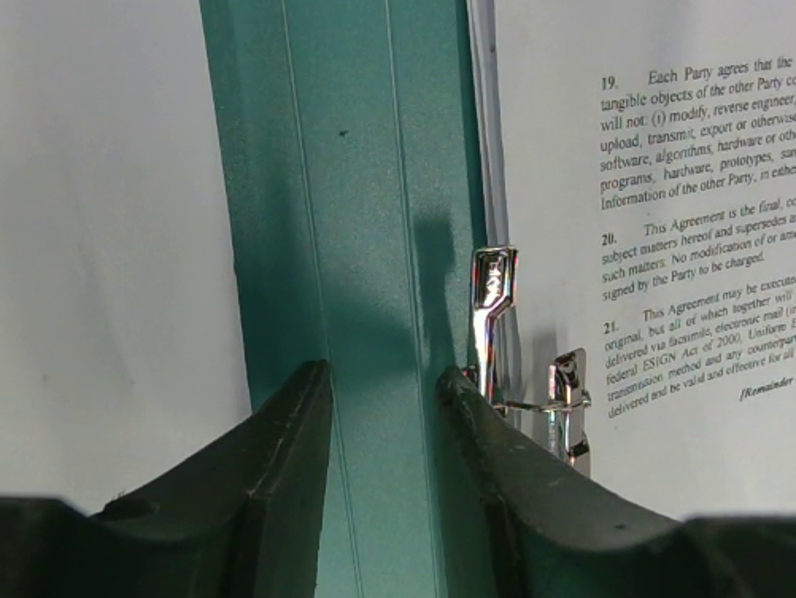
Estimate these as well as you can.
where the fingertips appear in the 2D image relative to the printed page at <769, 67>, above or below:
below
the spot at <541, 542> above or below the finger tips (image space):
below
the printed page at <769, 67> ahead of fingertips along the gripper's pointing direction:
2.6 inches
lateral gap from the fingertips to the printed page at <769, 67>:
3.7 inches right
